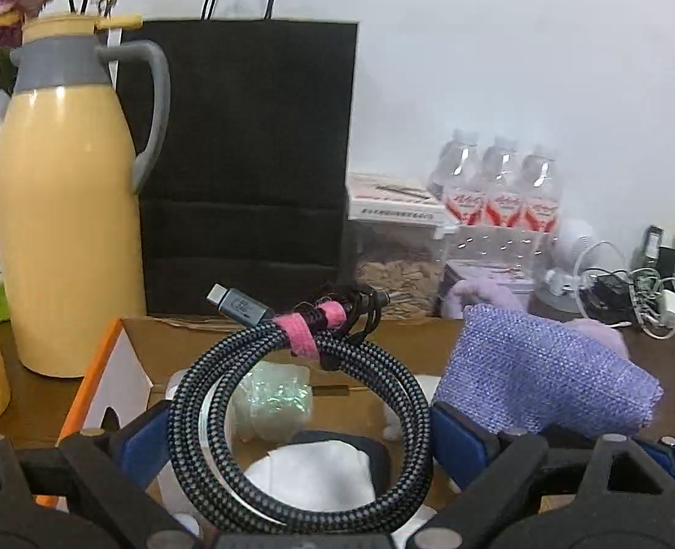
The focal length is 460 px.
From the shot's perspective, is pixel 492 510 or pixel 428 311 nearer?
pixel 492 510

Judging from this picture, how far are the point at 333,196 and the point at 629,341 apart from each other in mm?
456

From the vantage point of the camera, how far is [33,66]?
11.07 inches

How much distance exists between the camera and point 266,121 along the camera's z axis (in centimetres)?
44.9

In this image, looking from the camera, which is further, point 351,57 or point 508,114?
point 508,114

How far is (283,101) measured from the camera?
44.2 centimetres

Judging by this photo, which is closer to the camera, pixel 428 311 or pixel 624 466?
pixel 624 466

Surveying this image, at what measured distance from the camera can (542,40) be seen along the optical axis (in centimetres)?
54.4

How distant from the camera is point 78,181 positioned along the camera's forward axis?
0.310 m

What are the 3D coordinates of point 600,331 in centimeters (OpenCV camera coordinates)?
(27.5, 5.5, 41.9)

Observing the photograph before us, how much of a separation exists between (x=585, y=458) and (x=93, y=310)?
0.372m

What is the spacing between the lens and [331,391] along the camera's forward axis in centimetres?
38.6

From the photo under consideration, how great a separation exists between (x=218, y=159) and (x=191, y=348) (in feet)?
0.702

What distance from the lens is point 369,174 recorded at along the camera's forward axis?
1.926ft

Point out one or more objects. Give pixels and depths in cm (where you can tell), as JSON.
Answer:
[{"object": "shiny packet", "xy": [278, 389], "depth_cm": 29.9}, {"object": "yellow thermos jug", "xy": [70, 218], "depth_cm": 31.5}, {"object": "black paper bag", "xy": [248, 163], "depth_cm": 46.3}, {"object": "orange cardboard box", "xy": [95, 371], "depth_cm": 25.5}, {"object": "coiled black braided cable", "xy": [395, 383]}]

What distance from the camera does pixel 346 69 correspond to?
0.428 metres

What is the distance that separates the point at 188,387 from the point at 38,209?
264mm

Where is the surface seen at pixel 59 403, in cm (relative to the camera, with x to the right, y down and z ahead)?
(-23.1, 10.6, 32.0)
